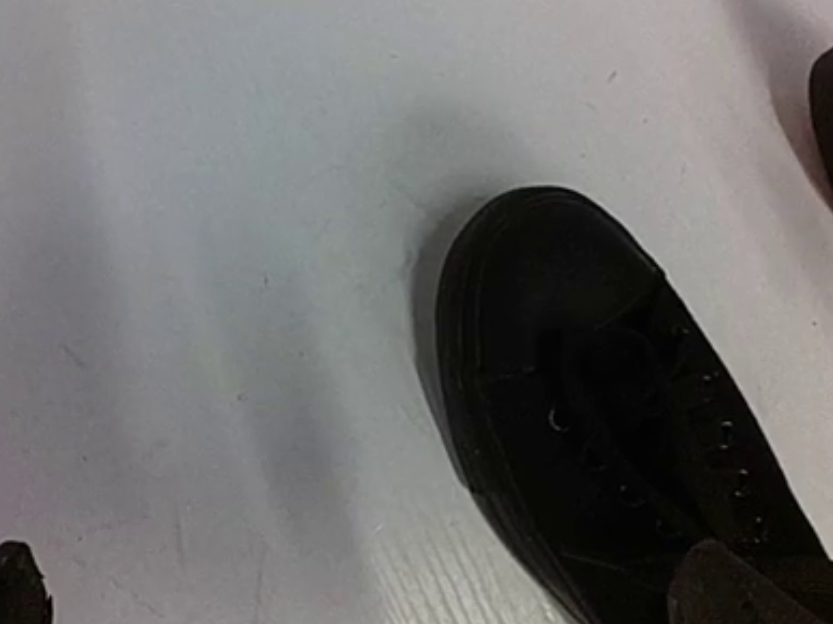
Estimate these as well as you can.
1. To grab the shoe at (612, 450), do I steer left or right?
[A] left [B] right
B
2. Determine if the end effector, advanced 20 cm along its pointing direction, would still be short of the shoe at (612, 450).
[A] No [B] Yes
A
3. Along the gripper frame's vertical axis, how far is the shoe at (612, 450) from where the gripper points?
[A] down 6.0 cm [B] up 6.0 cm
A
